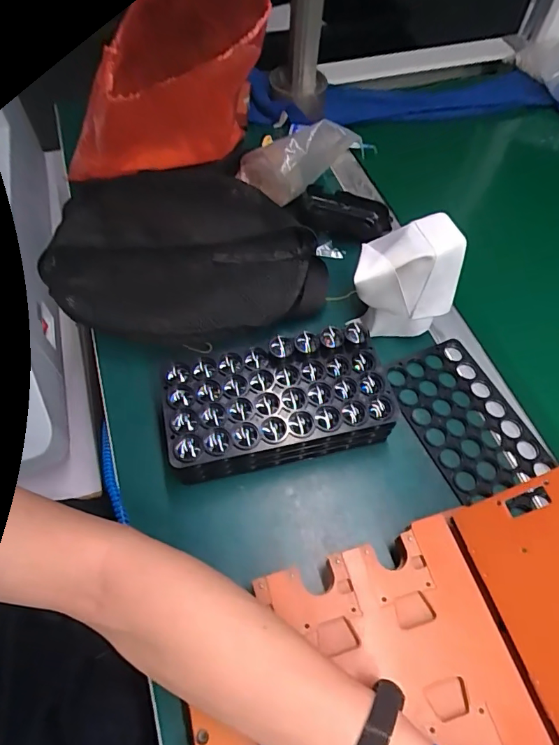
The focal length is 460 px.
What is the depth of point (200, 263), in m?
0.490
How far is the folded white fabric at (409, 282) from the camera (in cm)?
45.4
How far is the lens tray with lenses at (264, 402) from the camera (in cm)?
41.7
